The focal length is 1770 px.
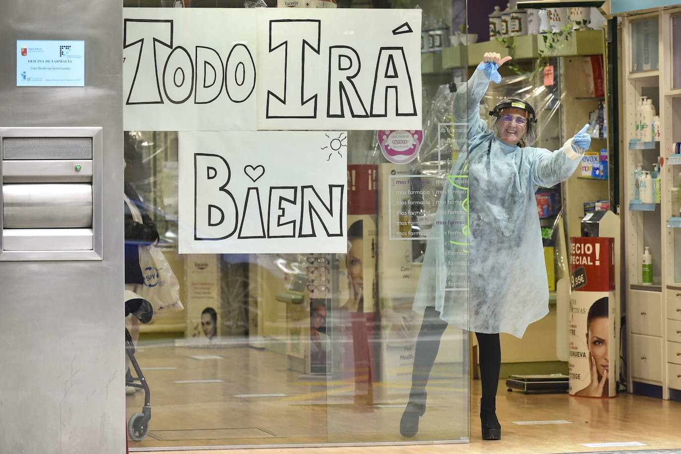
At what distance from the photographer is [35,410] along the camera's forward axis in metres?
5.72

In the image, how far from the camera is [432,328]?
8.21m

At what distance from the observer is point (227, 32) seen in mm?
7922

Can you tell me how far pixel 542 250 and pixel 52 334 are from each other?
3329 mm

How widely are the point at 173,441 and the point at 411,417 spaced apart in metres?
1.11

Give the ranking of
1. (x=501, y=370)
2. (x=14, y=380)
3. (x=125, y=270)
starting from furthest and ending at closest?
(x=501, y=370) → (x=125, y=270) → (x=14, y=380)

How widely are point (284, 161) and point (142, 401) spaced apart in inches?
49.9

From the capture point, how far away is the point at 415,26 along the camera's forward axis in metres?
8.09

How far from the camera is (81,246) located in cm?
575

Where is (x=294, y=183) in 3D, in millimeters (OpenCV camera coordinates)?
(-210, -196, 8008)

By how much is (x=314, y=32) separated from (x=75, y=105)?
2.40 m

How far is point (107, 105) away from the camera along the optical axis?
5.75 metres

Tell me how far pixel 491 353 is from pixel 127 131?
79.4 inches

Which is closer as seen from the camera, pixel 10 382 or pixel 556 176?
pixel 10 382

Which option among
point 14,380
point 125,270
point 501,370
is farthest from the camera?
point 501,370

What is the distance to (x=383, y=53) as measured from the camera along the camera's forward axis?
805 cm

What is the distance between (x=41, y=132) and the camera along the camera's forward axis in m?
5.71

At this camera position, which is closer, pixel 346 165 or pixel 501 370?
pixel 346 165

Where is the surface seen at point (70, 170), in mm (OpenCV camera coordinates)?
(-872, -182, 5695)

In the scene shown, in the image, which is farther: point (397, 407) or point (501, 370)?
point (501, 370)

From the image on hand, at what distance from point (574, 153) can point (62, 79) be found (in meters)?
2.99

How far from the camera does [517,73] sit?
12.1 metres

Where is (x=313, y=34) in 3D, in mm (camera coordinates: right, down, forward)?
(-122, -868, 7973)
